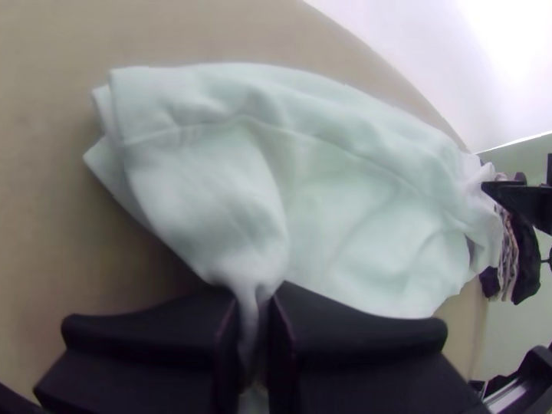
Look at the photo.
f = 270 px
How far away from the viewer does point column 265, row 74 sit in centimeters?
approx. 15.2cm
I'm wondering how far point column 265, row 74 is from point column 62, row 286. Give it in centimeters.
approx. 15.8cm
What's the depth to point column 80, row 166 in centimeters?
approx. 8.8cm
